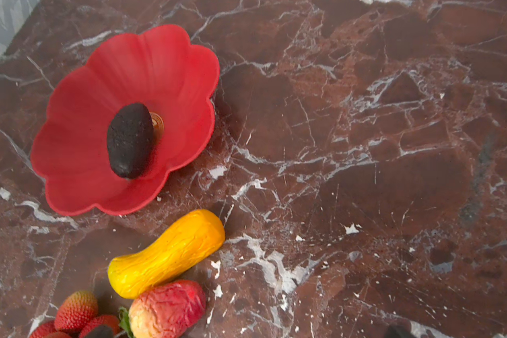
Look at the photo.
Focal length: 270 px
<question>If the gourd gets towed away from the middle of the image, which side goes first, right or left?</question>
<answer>left</answer>
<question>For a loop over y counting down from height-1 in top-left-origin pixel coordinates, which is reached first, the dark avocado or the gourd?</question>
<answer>the gourd</answer>
